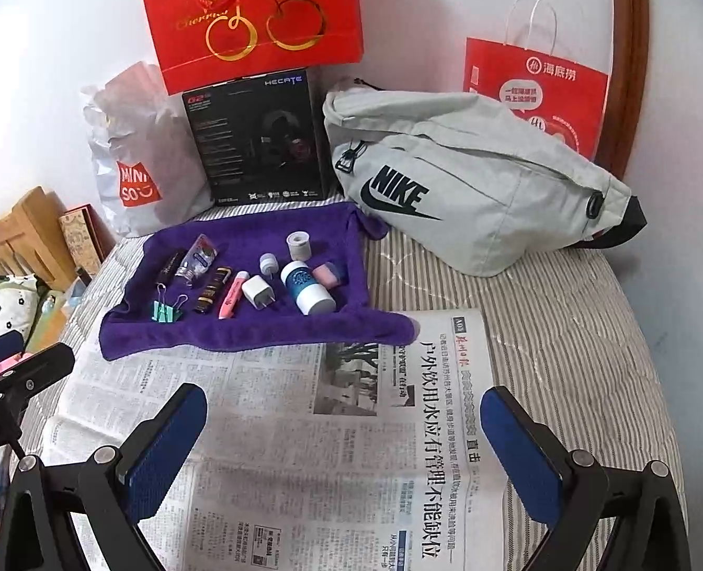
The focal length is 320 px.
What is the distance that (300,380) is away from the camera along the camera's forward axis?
0.31 meters

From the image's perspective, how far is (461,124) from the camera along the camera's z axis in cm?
34.1

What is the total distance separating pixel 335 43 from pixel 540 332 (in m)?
0.45

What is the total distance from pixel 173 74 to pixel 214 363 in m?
0.44

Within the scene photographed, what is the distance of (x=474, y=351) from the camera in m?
0.31

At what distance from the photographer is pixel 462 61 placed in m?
0.42

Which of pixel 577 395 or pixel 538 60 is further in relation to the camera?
pixel 538 60

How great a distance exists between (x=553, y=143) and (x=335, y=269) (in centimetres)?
29.4

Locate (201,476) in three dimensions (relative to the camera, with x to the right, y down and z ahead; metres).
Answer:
(-0.138, 0.176, 0.236)

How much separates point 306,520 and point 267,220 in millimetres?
396

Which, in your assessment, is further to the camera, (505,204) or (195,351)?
(195,351)

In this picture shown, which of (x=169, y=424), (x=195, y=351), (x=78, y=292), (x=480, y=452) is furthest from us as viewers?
(x=78, y=292)

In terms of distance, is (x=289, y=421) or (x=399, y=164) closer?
(x=289, y=421)

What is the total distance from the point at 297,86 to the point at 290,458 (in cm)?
46.3

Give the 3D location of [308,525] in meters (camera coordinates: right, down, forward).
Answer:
(-0.034, 0.197, 0.208)

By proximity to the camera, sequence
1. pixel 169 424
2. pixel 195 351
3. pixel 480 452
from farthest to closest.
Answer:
pixel 195 351 → pixel 480 452 → pixel 169 424

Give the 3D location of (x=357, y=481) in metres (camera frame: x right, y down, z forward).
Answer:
(0.006, 0.164, 0.234)

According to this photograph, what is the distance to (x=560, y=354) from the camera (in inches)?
11.94

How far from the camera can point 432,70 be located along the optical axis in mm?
439

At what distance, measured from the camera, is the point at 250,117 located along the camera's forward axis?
16.98 inches

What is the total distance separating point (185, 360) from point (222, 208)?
0.33 m

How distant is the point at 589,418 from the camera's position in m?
0.25

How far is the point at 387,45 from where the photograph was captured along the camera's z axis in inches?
16.31
